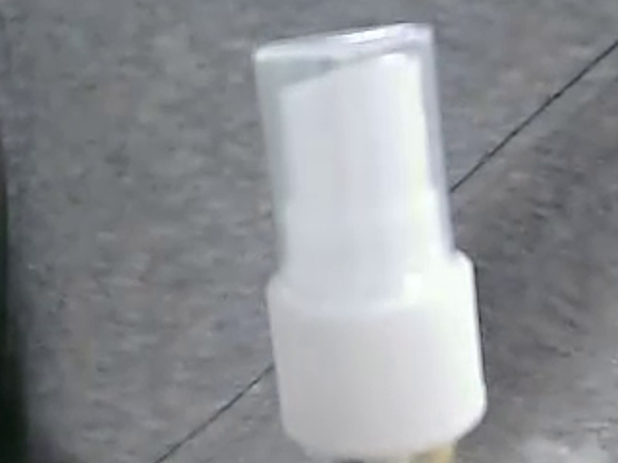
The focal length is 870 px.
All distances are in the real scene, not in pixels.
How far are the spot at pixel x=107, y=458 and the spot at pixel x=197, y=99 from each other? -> 11.3cm.
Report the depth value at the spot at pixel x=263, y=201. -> 23.2cm.
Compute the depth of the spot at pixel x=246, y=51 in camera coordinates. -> 21.9cm.
